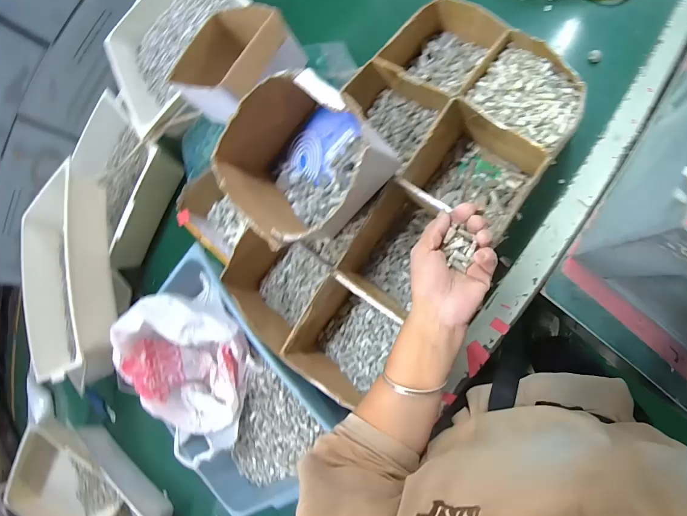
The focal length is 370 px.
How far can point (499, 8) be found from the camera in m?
0.481

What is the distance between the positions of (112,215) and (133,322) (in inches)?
16.13

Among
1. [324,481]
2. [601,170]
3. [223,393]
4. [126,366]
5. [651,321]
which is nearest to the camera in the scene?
[324,481]

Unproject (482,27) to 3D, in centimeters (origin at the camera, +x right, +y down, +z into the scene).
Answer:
(17.6, -32.8, 42.5)

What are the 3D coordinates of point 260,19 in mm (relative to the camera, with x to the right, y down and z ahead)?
(-126, -300, 402)

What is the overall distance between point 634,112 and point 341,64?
448 millimetres

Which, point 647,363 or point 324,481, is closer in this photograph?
point 324,481

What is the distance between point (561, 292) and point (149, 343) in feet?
2.062

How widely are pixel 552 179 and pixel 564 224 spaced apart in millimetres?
72

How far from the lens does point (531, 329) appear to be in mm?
1005

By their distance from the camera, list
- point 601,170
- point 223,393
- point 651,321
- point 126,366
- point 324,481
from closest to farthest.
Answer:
point 324,481 → point 651,321 → point 601,170 → point 126,366 → point 223,393

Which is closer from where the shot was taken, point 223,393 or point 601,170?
point 601,170

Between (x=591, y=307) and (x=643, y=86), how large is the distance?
363 millimetres

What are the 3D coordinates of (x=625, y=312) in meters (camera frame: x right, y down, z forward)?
(0.373, 0.077, 0.392)

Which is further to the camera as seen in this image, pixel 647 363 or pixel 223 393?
pixel 223 393

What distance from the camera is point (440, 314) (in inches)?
11.98

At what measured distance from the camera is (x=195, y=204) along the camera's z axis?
2.060ft

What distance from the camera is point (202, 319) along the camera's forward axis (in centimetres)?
48.0

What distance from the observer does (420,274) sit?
0.319 metres

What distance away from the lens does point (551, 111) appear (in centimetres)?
36.7

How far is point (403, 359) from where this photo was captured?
0.320m

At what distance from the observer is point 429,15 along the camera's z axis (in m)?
0.432

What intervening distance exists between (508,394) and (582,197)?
11.23 inches
